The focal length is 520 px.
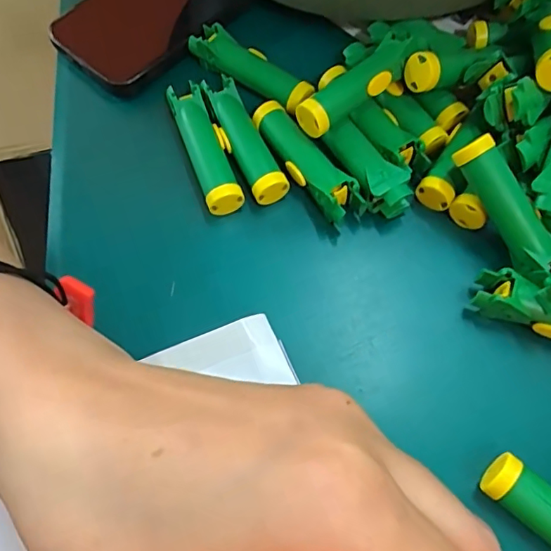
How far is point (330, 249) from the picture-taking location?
10.85 inches

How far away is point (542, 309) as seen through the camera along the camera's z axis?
240mm

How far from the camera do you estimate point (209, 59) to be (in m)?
0.312

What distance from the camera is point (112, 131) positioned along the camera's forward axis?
0.301m

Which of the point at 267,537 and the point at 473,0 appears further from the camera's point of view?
the point at 473,0

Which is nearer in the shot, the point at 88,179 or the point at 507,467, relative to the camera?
the point at 507,467

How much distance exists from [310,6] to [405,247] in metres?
0.159

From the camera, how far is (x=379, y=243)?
274 millimetres

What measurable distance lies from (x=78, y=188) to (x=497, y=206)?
221mm

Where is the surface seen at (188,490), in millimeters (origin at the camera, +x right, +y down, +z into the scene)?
(-18, 44, 106)

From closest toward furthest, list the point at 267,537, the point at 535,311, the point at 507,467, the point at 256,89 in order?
the point at 267,537
the point at 507,467
the point at 535,311
the point at 256,89

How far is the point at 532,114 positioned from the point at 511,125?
0.012 m

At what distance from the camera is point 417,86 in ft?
0.907

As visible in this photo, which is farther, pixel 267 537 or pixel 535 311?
pixel 535 311

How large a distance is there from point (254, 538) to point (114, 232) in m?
0.212

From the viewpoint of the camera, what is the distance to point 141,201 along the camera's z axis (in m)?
0.287

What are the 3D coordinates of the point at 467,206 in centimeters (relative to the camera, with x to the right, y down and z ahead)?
(9.7, -3.5, 26.4)

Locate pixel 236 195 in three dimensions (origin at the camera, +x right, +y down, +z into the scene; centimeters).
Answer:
(-2.0, -4.2, 26.9)

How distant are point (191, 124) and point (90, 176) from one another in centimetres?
6.4

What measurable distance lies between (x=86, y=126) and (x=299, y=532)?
0.887 feet

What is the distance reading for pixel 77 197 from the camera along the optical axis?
0.286 meters

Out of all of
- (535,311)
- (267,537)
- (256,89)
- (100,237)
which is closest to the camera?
(267,537)

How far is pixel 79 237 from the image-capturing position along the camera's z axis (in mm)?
278
